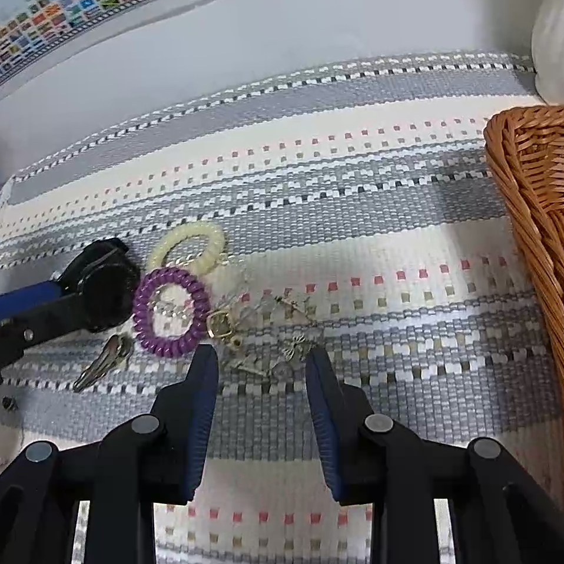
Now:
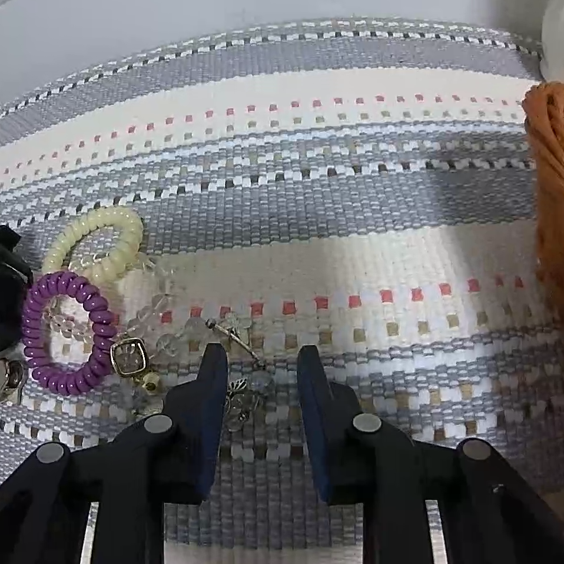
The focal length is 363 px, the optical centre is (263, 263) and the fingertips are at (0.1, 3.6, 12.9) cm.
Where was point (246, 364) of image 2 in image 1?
[304, 325]
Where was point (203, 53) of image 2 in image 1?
[256, 97]
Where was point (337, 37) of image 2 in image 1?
[361, 77]
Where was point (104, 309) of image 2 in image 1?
[202, 291]
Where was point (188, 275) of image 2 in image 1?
[260, 268]
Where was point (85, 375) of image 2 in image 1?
[187, 340]
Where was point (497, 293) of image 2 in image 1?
[483, 270]
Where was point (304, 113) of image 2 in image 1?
[338, 144]
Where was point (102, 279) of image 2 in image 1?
[198, 272]
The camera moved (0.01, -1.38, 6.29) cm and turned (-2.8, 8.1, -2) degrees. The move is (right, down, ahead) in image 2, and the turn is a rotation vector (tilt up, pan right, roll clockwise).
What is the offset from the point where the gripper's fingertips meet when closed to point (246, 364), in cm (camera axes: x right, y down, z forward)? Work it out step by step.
Same point in image 1: (304, 325)
Lens distortion: small
Without the rotation = (304, 325) rotated by (2.8, -8.1, 2) degrees = (251, 307)
Disparity in y = 307 - 364 = -57 px
Pixels from centre = 307 - 263 = 44 px
Depth = (focal length * move down - pixels from centre * move ahead) / disparity = (363 * (-1.38) - 44 * 6.29) / (-57) = (-500.94 - 276.76) / (-57) = -777.7 / (-57) = 13.6 cm
Right of the camera = (x - centre x) * depth / focal length = (246 - 263) * 13.6 / 363 = -0.6 cm
Down from the camera = (y - centre y) * depth / focal length = (364 - 263) * 13.6 / 363 = 3.8 cm
Offset = (right, down, depth) - fingertips = (-0.6, 3.8, 13.6) - (0.1, 3.6, 12.9) = (-0.7, 0.2, 0.7) cm
Between the fingers? maybe
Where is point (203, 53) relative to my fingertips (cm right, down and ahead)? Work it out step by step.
Same point in image 1: (256, 97)
Lens distortion: too large to triangulate
Estimated depth: about 22.5 cm
Right of the camera: about -4.2 cm
Down from the camera: about -14.9 cm
Offset = (right, down, depth) - fingertips = (-4.2, -14.9, 22.5) - (0.1, 3.6, 12.9) = (-4.3, -18.5, 9.6) cm
Between the fingers? no
